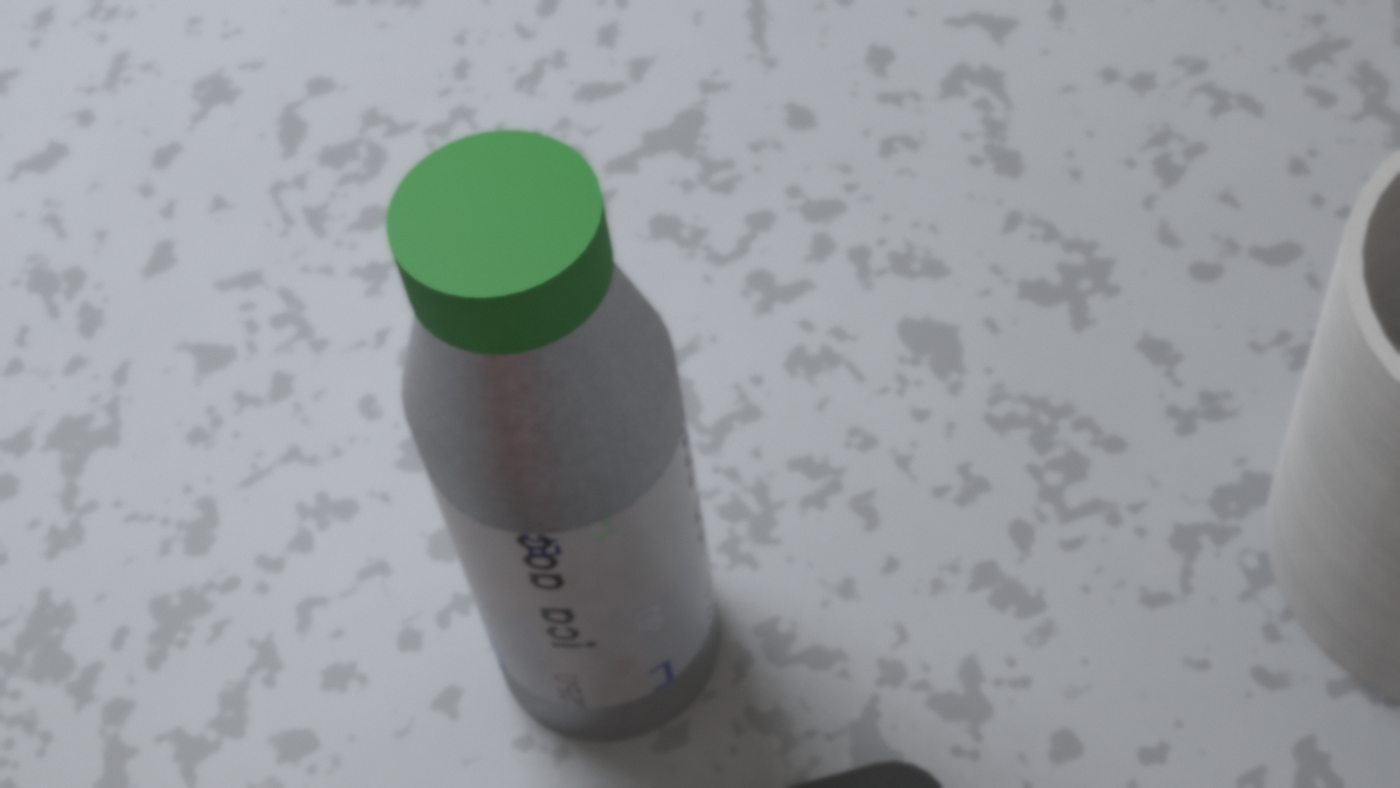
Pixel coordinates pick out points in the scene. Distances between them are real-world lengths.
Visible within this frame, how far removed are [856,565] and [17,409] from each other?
7.18 inches

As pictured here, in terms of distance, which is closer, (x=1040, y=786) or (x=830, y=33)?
(x=1040, y=786)

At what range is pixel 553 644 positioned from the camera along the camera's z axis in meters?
0.324

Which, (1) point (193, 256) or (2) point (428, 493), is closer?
(2) point (428, 493)

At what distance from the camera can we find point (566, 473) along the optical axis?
283mm

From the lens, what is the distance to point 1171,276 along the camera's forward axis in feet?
1.327

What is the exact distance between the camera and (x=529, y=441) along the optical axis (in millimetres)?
278

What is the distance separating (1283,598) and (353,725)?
175 millimetres

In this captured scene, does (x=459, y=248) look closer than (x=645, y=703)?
Yes

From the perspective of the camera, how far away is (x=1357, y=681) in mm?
349

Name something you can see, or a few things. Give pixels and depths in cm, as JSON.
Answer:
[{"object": "bottle", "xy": [554, 436], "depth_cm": 27.8}]

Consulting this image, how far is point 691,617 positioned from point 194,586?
109mm

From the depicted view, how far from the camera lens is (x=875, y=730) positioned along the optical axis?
1.154 feet

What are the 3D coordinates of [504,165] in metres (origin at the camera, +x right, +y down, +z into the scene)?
(-0.027, -0.032, 0.269)

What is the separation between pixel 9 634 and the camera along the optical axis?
1.246ft

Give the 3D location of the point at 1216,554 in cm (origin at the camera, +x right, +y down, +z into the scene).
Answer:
(9.8, 3.0, 36.6)

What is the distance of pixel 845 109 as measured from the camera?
17.31 inches
